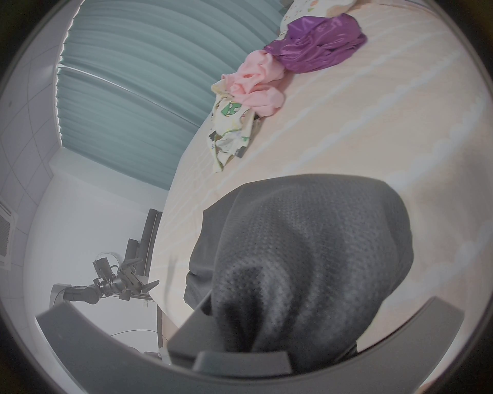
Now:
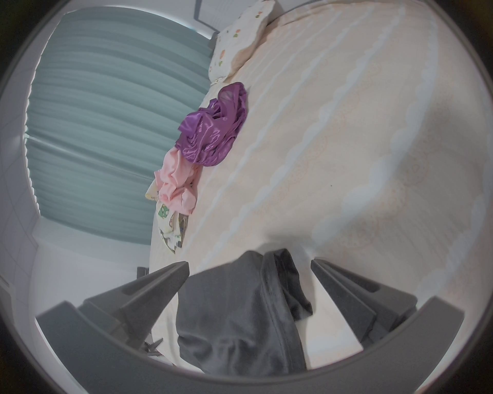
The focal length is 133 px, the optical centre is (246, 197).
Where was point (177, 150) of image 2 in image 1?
[266, 53]
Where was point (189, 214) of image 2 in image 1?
[270, 115]
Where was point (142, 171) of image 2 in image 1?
[179, 110]
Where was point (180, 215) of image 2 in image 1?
[255, 114]
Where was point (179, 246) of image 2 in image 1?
[239, 155]
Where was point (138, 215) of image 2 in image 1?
[163, 156]
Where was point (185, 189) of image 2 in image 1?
[271, 87]
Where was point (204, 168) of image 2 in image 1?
[298, 75]
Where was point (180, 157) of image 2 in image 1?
[272, 57]
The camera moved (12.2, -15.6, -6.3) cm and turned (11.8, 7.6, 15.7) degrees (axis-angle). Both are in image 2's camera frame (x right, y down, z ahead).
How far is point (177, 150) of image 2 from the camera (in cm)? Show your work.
In image 1: (266, 53)
Lens distortion: too large to triangulate
Depth by eye ≈ 34.0 cm
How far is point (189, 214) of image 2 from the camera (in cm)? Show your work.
In image 1: (270, 115)
Lens distortion: too large to triangulate
Depth by eye ≈ 32.8 cm
